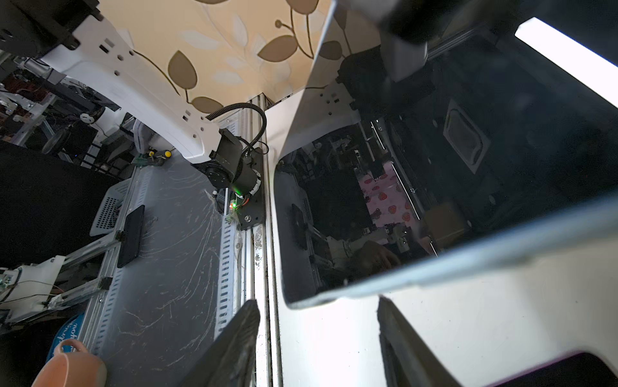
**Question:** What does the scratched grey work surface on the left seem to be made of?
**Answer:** Metal

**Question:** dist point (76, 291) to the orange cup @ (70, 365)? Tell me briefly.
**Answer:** I get 28.3 cm.

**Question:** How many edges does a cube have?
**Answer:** A cube has twelve edges.

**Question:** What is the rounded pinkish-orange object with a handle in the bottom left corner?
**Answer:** A mug

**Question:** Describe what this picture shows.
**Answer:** A dark, glossy screen-like panel fills much of the right side, next to a scratched grey work surface with robot arm parts and wiring, with leaf-patterned wallpaper behind.

